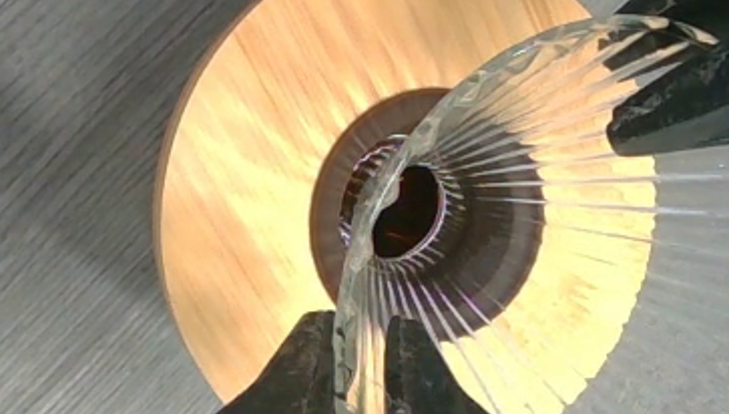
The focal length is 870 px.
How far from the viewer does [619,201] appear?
181 mm

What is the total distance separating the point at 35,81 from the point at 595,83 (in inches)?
6.34

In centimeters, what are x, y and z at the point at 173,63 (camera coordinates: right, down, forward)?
(-5.6, -4.2, 25.7)

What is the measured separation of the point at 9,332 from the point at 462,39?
0.156 meters

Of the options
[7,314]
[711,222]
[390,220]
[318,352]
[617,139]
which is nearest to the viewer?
[318,352]

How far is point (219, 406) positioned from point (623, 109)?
18.0 centimetres

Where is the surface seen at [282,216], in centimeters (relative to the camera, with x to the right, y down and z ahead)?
(-1.7, 0.2, 17.6)

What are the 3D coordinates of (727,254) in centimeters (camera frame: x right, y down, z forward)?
(7.3, 0.9, 17.2)

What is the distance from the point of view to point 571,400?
0.620ft

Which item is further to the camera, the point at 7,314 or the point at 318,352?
the point at 7,314

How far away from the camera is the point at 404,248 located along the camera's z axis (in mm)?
203

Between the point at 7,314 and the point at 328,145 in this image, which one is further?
the point at 7,314

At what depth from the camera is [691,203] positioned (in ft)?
0.570

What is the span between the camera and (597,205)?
0.598 feet

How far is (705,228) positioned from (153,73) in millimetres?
160

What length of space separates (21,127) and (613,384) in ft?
0.561

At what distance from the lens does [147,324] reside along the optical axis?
26.5cm

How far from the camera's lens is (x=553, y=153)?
17.8 cm

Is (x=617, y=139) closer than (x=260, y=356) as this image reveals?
Yes

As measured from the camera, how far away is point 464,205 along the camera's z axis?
198mm

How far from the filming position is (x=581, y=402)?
189mm

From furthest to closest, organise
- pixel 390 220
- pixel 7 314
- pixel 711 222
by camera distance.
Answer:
pixel 7 314
pixel 390 220
pixel 711 222

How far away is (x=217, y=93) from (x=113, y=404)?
0.135 meters
